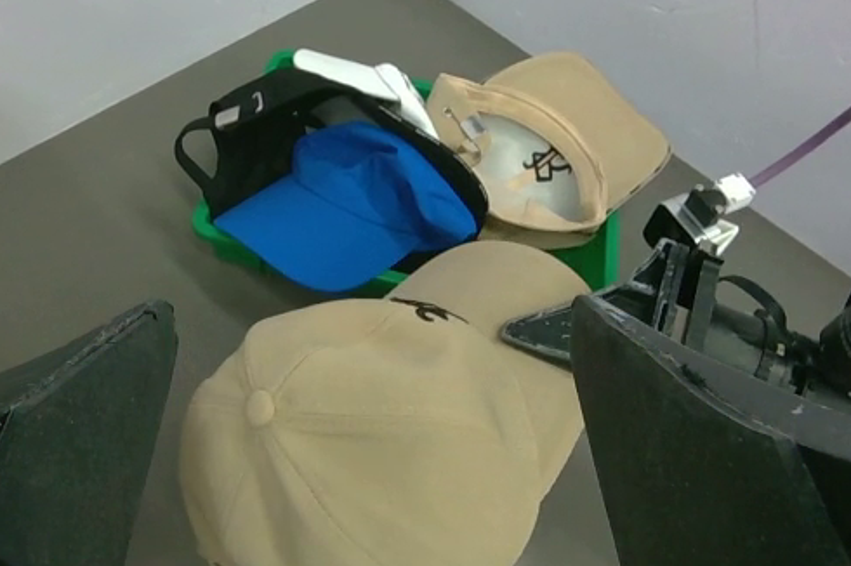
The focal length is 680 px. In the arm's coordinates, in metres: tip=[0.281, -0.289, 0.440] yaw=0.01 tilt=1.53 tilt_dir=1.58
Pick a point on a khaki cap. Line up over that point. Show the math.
Khaki cap: pixel (377, 450)
Where the gripper would land: (335, 527)
Offset right in the image: about 0.017 m
Offset up in the image: about 0.031 m
Image right, in the arm's axes = (cos(yaw), sin(yaw)) = (cos(0.01), sin(0.01)) = (1.000, 0.010)
Image up, in the arm's axes = (-sin(yaw), cos(yaw)) = (-0.010, 1.000)
Move = offset right * image right + offset up * image up = 0.017 * (1.000, 0.010) + 0.031 * (-0.010, 1.000) = (0.017, 0.031) m
Target = tip + move = (0.281, -0.289) + (0.017, 0.031) = (0.298, -0.258) m
Length of the move = sqrt(0.017^2 + 0.031^2) = 0.035 m
Lined up before the move (within 0.02 m)? 0.035 >= 0.02, so no
